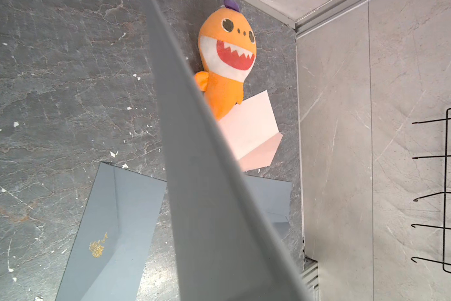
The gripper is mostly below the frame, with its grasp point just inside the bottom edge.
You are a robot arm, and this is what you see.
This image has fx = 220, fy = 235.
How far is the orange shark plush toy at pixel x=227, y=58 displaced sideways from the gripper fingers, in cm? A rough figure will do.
2 centimeters left
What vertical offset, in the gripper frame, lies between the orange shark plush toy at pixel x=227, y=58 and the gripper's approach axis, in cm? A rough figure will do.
9 centimeters up
